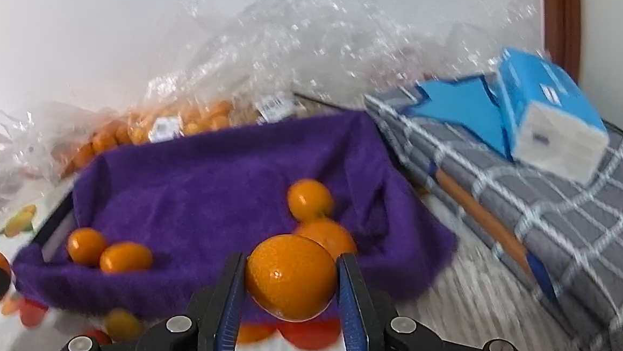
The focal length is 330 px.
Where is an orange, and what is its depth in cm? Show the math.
Location: (289, 271)
Edge pixels: (254, 249), (328, 303)
Apparent size = sqrt((328 - 254)^2 + (303 - 249)^2) = 92 px
True size: about 3.1 cm
Depth = focal length * true size / apparent size = 330 * 3.1 / 92 = 11.1 cm
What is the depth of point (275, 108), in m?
0.391
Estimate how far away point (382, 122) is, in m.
0.308
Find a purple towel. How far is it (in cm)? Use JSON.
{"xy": [199, 198], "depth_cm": 31.2}
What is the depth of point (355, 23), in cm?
42.3
